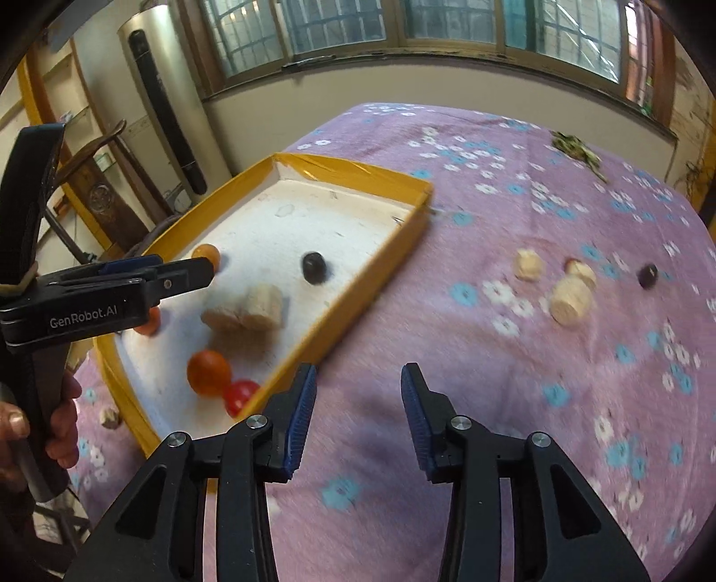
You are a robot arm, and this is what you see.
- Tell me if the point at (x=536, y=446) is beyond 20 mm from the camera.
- Yes
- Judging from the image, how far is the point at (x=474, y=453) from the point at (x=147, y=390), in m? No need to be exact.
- Approximately 0.25 m
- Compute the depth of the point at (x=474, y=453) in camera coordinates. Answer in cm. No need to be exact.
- Approximately 6 cm
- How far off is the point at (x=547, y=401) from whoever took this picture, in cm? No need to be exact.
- Approximately 14 cm
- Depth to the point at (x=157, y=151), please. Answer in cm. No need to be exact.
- Approximately 129 cm
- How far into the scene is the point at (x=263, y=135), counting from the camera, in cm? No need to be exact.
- Approximately 146 cm
